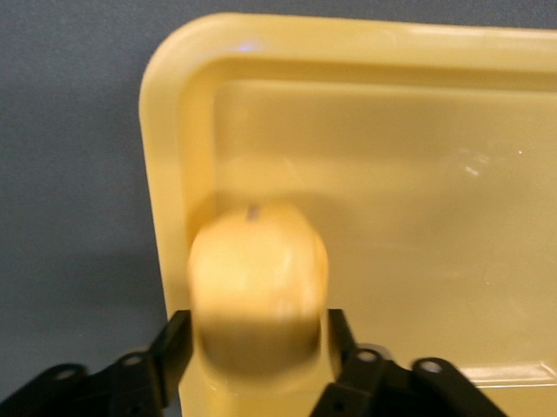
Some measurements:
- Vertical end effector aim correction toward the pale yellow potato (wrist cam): Up.
